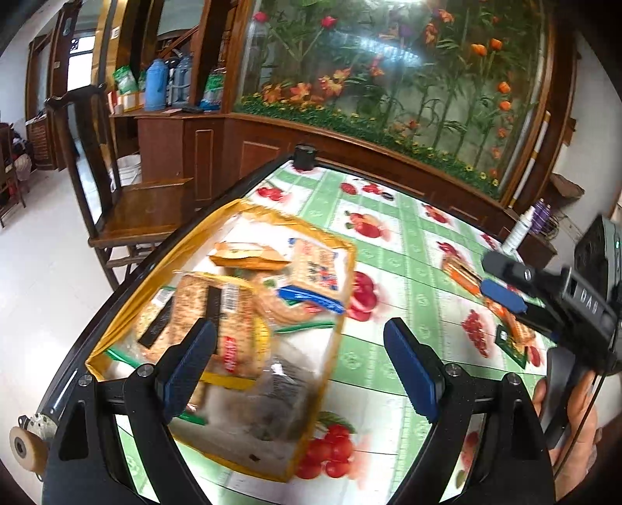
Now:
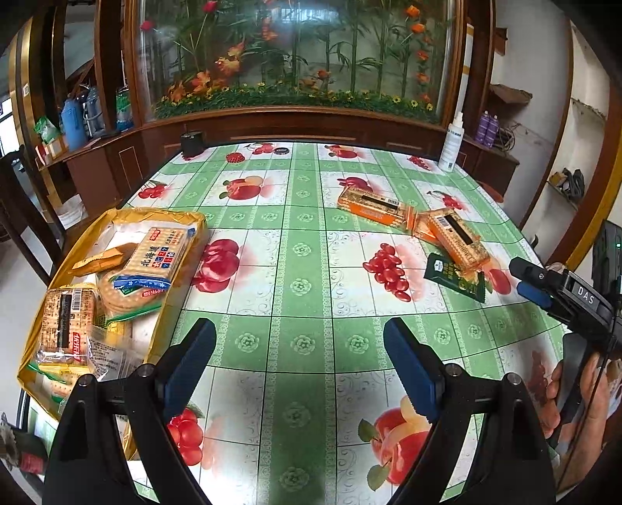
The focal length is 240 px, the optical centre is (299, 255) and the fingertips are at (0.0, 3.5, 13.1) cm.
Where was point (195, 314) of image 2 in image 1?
[347, 338]
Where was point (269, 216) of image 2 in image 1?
[394, 262]
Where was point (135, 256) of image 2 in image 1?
[299, 268]
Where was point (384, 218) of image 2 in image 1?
[473, 289]
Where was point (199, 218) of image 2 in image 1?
[350, 247]
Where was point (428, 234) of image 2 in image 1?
[499, 309]
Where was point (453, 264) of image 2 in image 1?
[511, 337]
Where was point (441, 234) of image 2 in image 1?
[508, 311]
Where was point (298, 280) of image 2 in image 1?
[423, 326]
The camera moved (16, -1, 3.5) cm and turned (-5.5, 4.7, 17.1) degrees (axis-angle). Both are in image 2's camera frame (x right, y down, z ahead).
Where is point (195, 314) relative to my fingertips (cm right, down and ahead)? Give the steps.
Match in image 1: (347, 338)
Lens distortion: too large to triangulate
Depth by eye ≈ 22.6 cm
Right of the camera ≈ -10.7 cm
Down from the camera ≈ 6.2 cm
From the fingertips = (right, down, depth) − fingertips = (-10.7, 6.2, 22.6) − (0.0, 3.5, 13.1) = (-10.7, 2.7, 9.5) cm
Between the fingers? no
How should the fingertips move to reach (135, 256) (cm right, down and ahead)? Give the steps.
Match in image 1: (299, 268)
Lens distortion: too large to triangulate
Depth by eye ≈ 22.2 cm
Right of the camera ≈ -18.1 cm
Down from the camera ≈ 0.2 cm
From the fingertips = (right, down, depth) − fingertips = (-18.1, 0.2, 22.2) − (0.0, 3.5, 13.1) = (-18.1, -3.3, 9.1) cm
Between the fingers? no
